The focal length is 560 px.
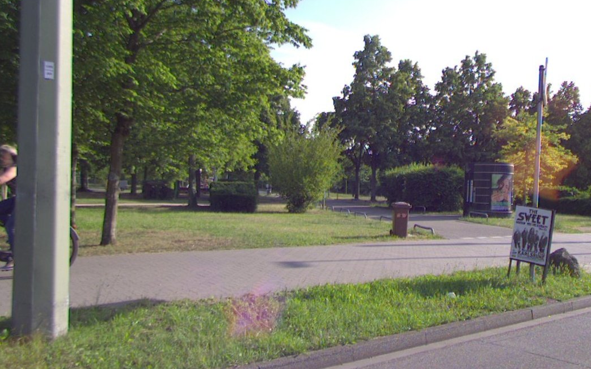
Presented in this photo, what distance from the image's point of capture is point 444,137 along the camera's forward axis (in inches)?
1871

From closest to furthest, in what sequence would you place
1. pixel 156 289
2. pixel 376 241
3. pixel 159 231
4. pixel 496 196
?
1. pixel 156 289
2. pixel 376 241
3. pixel 159 231
4. pixel 496 196

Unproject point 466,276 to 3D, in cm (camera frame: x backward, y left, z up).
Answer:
(-858, -269, -139)

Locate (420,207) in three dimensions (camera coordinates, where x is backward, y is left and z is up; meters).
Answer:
(-32.42, -7.34, -1.27)

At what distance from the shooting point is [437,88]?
55933mm

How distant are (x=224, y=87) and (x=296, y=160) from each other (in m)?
15.0

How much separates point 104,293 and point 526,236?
6.26m

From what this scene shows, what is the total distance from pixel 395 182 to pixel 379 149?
11.3m

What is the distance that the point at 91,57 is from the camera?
10495mm

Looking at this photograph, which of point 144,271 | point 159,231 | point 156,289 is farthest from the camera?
point 159,231

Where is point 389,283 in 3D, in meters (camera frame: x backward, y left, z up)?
(-7.74, -1.32, -1.33)

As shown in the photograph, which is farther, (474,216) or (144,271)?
(474,216)

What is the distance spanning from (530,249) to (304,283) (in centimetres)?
378

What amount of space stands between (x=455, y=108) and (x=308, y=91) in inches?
1535

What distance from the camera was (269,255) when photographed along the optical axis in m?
10.3

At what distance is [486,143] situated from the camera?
49.0 metres

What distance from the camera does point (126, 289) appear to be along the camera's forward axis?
7072mm

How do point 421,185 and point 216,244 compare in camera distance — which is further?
point 421,185

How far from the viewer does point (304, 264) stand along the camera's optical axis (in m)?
9.50

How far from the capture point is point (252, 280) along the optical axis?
7937 mm

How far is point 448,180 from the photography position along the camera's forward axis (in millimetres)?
31440

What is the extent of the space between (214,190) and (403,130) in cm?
2394

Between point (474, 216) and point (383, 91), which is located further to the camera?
point (383, 91)
